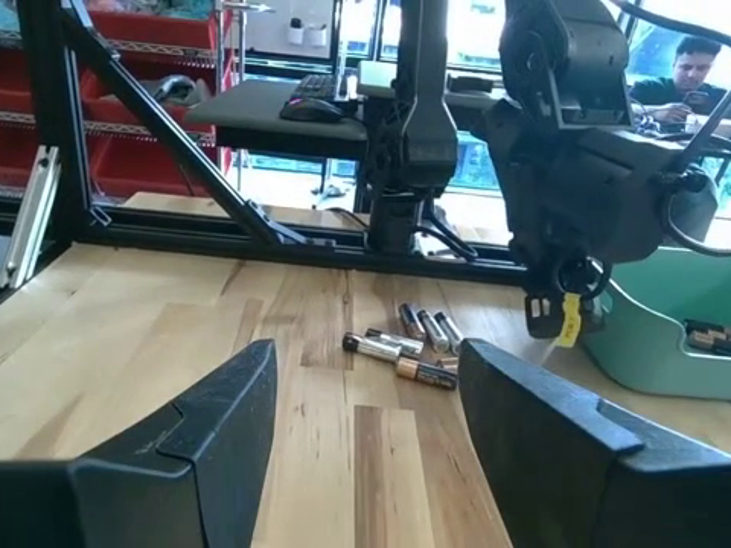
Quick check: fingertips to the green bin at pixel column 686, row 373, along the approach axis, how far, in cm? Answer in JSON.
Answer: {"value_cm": 23.5}
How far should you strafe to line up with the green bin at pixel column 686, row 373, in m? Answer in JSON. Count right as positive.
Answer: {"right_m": 0.269}
